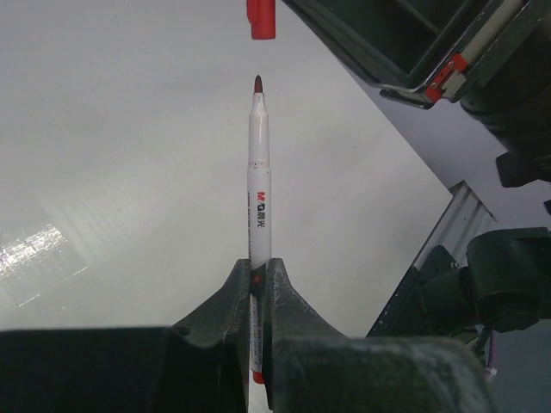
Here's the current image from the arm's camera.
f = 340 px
Q1. Is the point at column 404, row 311 nearer to the camera than the point at column 236, row 327, or the other way round?
a) the point at column 236, row 327
b) the point at column 404, row 311
A1. a

Q2. Is the point at column 511, row 281 nearer to the camera than the point at column 430, row 99, or the other way round?
a) the point at column 511, row 281
b) the point at column 430, row 99
A2. b

Q3. please estimate depth for the point at column 439, row 302
a) 9 centimeters
b) 38 centimeters
c) 24 centimeters
d) 15 centimeters
A3. b

Q4. Please report the distance between the lens and the point at column 104, row 70.
a) 73 centimeters
b) 8 centimeters
c) 16 centimeters
d) 34 centimeters
A4. d

Q5. Please give distance of the point at column 236, row 327 from the point at column 104, row 70.
a) 25 centimeters
b) 36 centimeters
A5. b

